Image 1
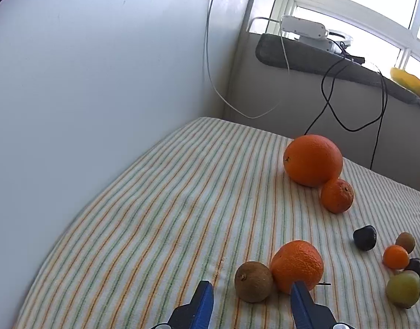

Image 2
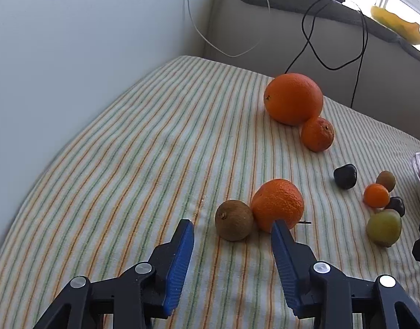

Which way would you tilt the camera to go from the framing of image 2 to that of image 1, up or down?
up
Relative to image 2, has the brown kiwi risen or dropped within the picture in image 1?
dropped
